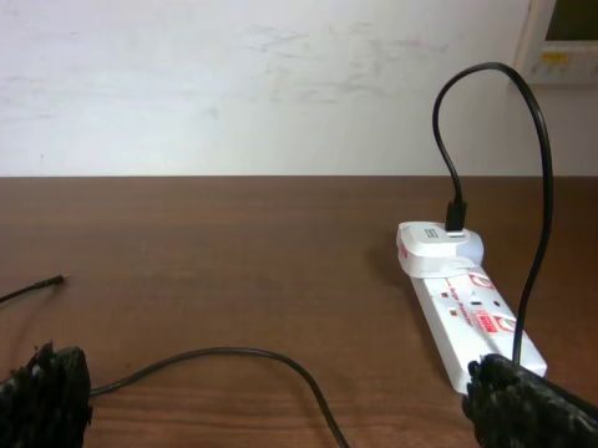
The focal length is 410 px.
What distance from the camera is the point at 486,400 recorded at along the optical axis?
9.1 centimetres

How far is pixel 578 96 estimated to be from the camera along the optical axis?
0.589 meters

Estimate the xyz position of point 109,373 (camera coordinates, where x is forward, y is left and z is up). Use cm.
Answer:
(29.7, 14.2, -11.2)

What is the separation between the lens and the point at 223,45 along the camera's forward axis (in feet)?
1.771

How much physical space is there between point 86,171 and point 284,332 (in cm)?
45.7

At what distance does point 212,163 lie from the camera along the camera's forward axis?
2.035ft

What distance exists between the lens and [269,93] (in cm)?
57.4

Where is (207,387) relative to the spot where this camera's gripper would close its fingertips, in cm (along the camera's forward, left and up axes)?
(19.5, 6.3, -8.4)

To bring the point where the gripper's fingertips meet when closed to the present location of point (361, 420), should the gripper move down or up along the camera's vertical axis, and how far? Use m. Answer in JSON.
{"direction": "down", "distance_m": 0.097}

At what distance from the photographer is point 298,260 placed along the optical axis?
1.417 ft

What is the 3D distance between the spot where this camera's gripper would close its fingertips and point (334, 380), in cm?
22.1

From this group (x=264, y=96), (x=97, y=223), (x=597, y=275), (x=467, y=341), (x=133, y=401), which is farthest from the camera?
(x=264, y=96)

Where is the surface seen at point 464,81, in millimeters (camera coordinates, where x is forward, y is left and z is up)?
(577, -233, 202)

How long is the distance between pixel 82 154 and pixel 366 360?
1.718 feet

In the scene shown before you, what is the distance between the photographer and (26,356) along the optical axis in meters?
0.308

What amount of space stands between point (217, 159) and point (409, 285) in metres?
0.356

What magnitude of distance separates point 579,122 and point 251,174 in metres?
0.499

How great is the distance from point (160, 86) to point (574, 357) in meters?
0.563

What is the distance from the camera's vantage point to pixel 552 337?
34.2 centimetres

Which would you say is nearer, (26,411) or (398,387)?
(26,411)

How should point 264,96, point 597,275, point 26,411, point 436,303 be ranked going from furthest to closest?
point 264,96 → point 597,275 → point 436,303 → point 26,411

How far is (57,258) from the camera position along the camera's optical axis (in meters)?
0.427

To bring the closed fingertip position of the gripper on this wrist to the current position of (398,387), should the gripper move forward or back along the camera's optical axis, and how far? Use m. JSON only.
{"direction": "forward", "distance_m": 0.201}

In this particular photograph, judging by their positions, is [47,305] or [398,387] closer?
[398,387]

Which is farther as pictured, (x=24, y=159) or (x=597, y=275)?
(x=24, y=159)

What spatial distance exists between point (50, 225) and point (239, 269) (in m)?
0.259

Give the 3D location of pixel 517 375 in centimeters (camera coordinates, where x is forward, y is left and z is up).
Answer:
(8.1, -4.3, -3.0)
